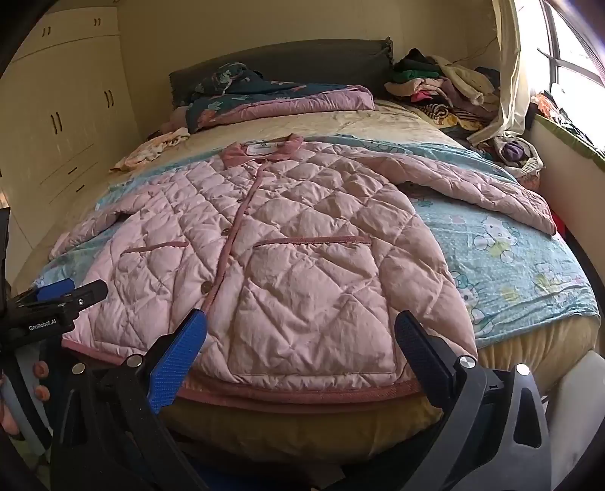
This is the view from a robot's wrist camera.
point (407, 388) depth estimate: 15.5cm
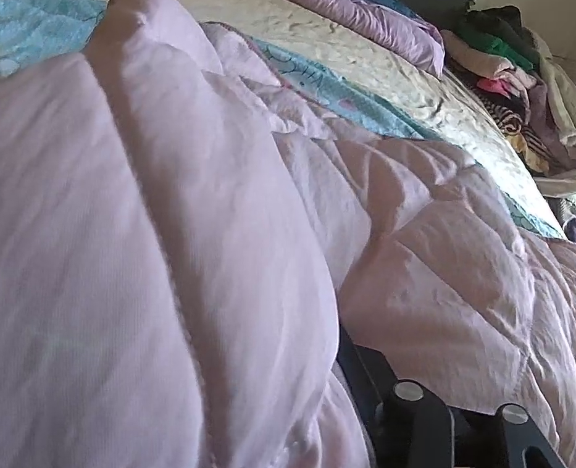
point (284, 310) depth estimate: 7.2cm
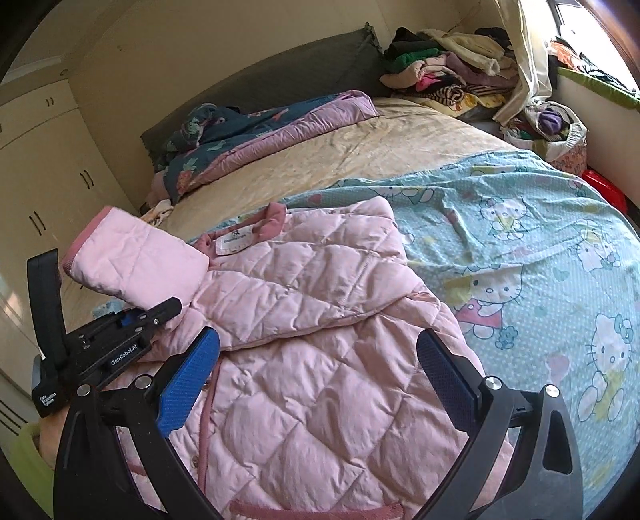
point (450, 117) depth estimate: 68.6cm
